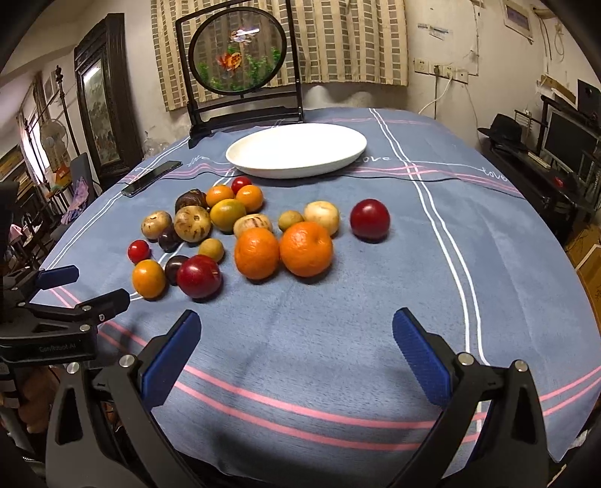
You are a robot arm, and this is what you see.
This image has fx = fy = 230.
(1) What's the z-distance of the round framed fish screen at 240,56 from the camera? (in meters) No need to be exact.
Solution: Somewhere near 0.48 m.
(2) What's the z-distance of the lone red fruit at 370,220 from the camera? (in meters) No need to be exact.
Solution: Somewhere near 0.21 m.
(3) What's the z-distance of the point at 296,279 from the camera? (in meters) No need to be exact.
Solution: Somewhere near 0.20 m.
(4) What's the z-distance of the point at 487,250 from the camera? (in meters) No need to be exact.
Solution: Somewhere near 0.19 m.
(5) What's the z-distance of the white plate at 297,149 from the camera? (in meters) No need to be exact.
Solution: Somewhere near 0.43 m.
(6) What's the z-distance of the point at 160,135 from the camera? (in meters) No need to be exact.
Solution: Somewhere near 1.34 m.
